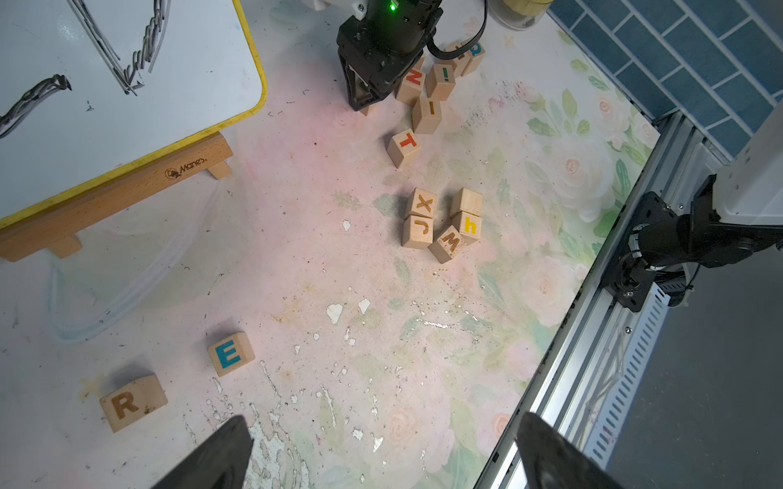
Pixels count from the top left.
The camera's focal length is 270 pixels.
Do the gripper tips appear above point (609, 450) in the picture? Yes
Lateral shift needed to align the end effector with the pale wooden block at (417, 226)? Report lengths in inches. 1.6 inches to the right
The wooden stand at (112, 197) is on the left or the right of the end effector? Left
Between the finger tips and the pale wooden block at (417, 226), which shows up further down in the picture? The finger tips
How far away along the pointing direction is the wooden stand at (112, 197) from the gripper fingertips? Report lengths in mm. Around 172 millimeters
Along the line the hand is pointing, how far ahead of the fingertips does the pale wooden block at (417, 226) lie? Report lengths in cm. Around 24.5 centimeters
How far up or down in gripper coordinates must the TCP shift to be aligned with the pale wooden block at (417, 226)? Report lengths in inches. 1.0 inches down
